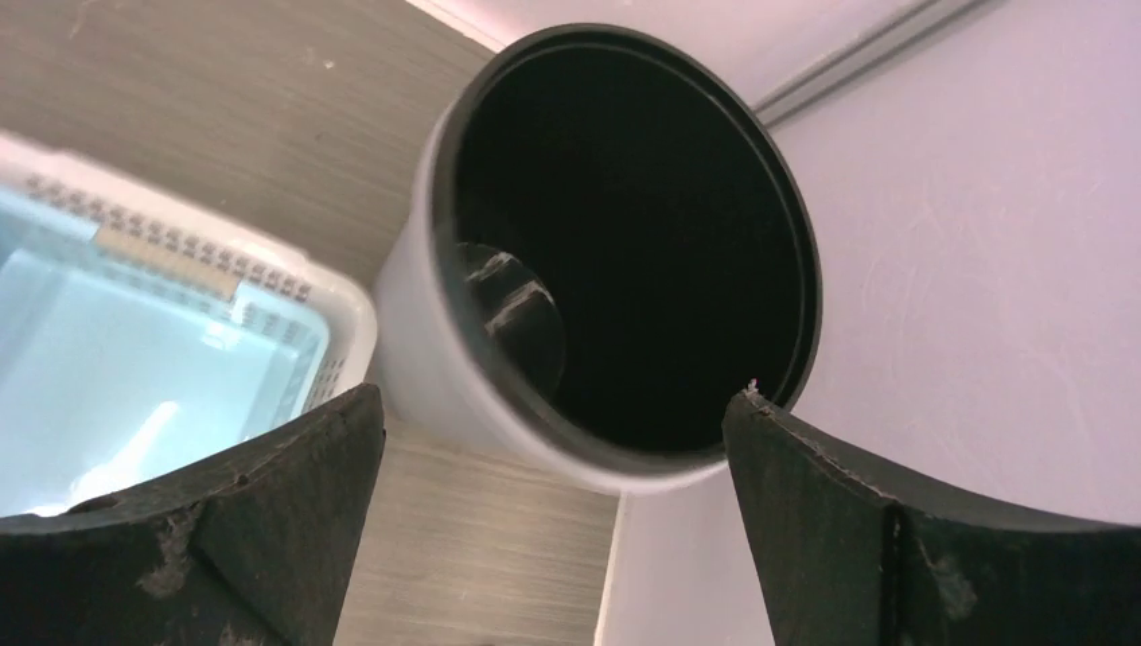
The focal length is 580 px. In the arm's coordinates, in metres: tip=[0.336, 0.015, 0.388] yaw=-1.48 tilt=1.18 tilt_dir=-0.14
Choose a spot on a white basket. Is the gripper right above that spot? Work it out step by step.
White basket: pixel (53, 175)
Where the gripper would land: (329, 453)
Offset right in the picture ~ -0.175 m
Offset up in the picture ~ 0.143 m
Picture right, in the arm's axes = (cos(yaw), sin(yaw)) = (cos(-1.48), sin(-1.48)) = (0.091, -0.996)
Picture up, in the arm's axes = (-sin(yaw), cos(yaw)) = (0.996, 0.091)
Move = offset right * picture right + offset up * picture up = -0.175 * (0.091, -0.996) + 0.143 * (0.996, 0.091) = (0.127, 0.187) m
Goal = tip + move = (0.336, 0.015) + (0.127, 0.187) = (0.463, 0.202) m
Length of the move = sqrt(0.127**2 + 0.187**2) = 0.226 m
Lined up (within 0.02 m)? 0.226 >= 0.02, so no
